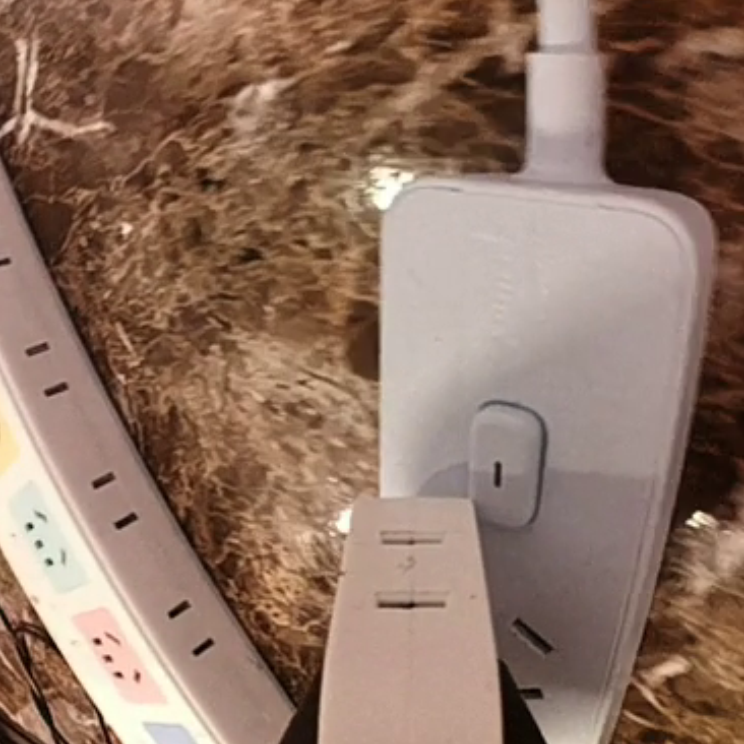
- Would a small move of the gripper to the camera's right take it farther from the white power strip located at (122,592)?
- yes
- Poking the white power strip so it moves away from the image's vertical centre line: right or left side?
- right
